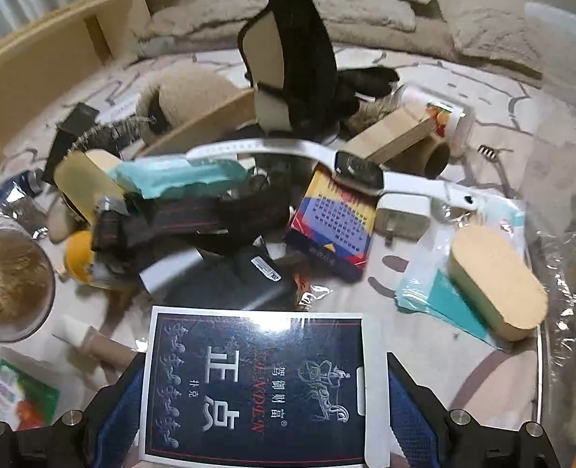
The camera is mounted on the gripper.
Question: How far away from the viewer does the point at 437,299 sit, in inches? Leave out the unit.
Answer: 7.2

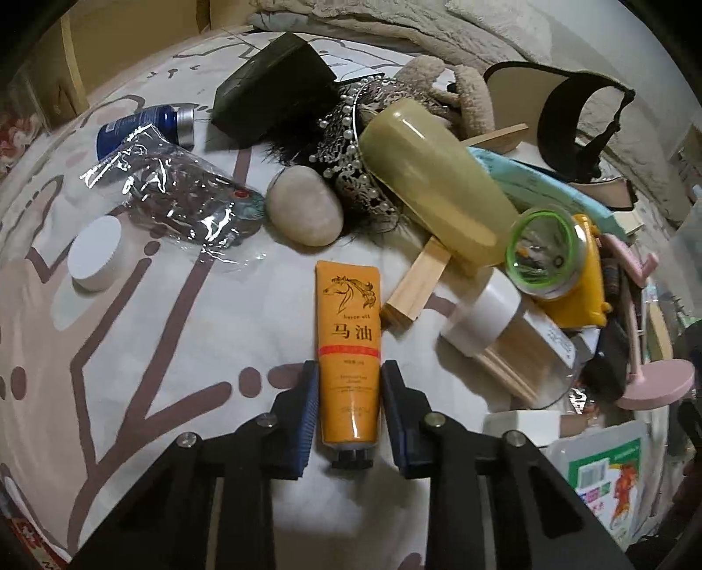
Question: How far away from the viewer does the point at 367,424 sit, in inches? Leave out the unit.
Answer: 3.9

